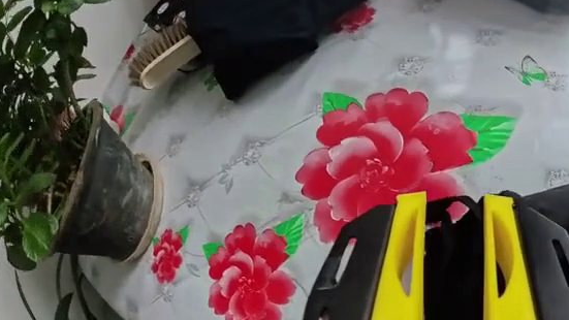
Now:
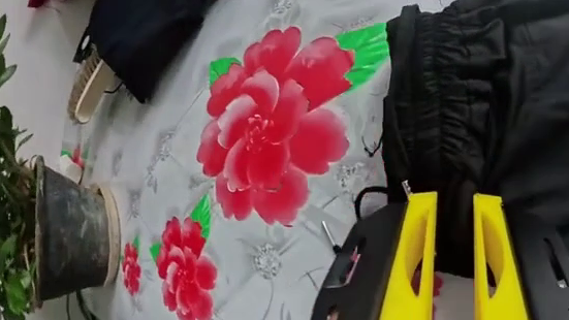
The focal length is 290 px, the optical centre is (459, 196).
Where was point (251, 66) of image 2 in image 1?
[374, 113]
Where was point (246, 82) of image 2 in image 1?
[367, 125]
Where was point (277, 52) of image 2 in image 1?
[402, 109]
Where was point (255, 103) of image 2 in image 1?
[376, 148]
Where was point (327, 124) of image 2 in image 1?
[449, 187]
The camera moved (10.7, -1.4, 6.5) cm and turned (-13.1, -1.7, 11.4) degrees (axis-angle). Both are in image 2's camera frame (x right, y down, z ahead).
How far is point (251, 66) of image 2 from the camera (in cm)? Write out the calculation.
Match in image 1: (374, 113)
Lens distortion: too large to triangulate
Depth ≈ 25.5 cm
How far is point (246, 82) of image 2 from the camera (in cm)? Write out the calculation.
Match in image 1: (367, 125)
Lens distortion: too large to triangulate
Depth ≈ 25.4 cm
